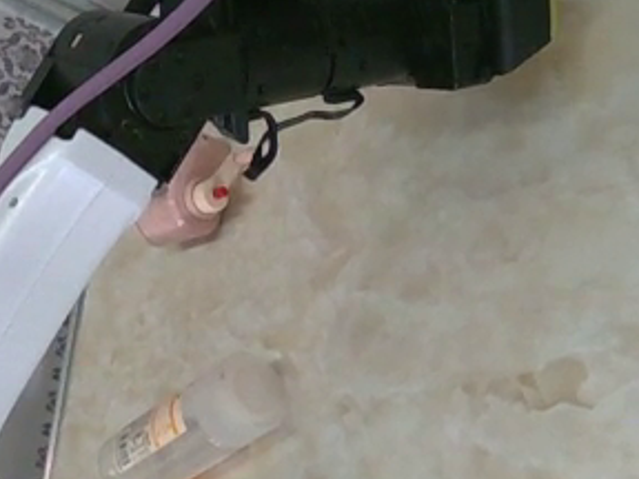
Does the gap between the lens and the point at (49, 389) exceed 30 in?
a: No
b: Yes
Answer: b
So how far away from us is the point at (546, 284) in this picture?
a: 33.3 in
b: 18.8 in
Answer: b
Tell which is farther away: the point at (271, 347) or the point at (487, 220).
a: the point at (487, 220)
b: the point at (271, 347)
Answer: b
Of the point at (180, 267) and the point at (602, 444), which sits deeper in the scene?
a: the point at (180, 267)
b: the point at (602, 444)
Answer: a
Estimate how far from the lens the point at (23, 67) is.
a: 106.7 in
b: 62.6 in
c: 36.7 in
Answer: c
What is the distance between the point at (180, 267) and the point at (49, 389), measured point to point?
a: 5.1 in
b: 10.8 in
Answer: b
